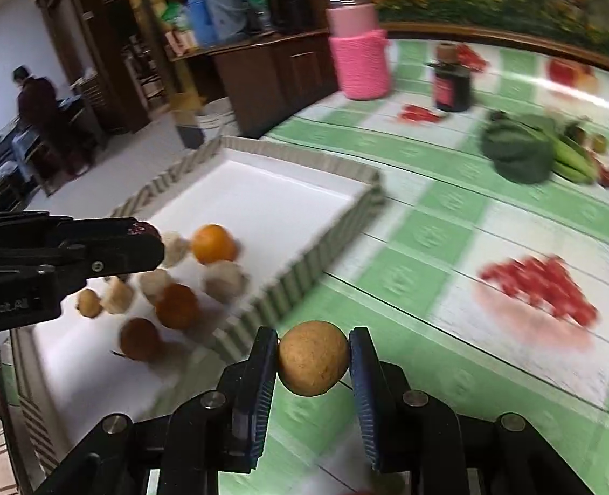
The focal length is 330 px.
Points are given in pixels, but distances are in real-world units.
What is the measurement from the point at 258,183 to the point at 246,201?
31 mm

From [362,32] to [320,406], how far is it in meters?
0.44

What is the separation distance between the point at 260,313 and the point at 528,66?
20.52 inches

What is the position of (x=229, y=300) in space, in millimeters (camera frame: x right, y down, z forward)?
(-55, 39, 237)

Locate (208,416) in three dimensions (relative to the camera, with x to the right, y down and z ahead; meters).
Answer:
(-0.024, 0.041, 0.071)

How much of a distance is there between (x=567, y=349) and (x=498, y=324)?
0.170 ft

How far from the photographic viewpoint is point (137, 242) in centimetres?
14.7

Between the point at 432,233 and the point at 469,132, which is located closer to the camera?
the point at 432,233

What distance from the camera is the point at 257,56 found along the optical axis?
132.4 cm

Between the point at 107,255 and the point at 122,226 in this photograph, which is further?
the point at 122,226

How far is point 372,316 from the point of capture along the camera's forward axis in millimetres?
205

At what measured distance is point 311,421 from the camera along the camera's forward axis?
6.46 inches

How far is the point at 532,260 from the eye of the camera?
0.661 ft

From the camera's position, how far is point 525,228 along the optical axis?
22.3 cm

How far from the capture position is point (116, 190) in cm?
225.9

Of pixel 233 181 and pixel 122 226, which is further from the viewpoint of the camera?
pixel 233 181

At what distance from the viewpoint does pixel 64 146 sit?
269.2cm
